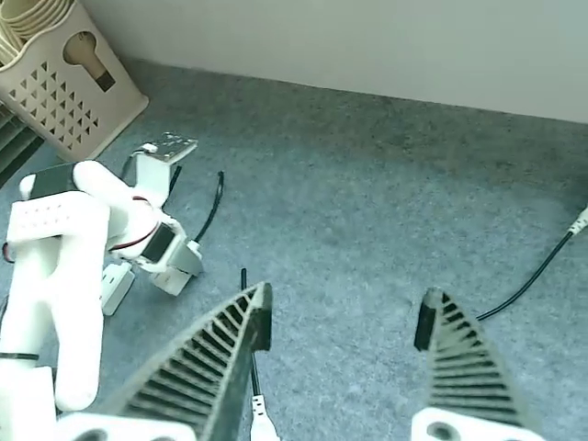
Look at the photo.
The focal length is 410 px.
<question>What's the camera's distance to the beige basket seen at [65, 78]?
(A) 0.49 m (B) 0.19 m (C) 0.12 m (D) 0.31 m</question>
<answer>(A) 0.49 m</answer>
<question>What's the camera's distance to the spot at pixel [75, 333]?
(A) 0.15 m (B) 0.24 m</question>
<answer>(B) 0.24 m</answer>
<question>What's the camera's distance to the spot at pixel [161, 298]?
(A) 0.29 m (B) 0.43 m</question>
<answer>(B) 0.43 m</answer>
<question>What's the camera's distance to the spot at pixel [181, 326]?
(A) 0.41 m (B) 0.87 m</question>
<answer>(A) 0.41 m</answer>
